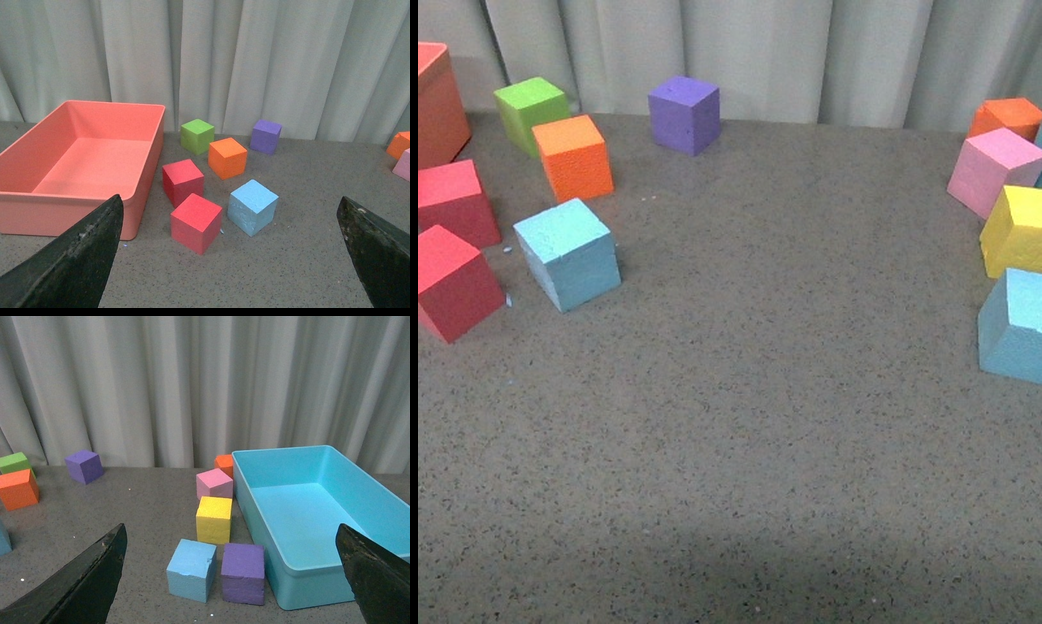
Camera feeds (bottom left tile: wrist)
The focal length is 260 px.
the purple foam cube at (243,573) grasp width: 58 mm
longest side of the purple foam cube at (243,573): 82 mm
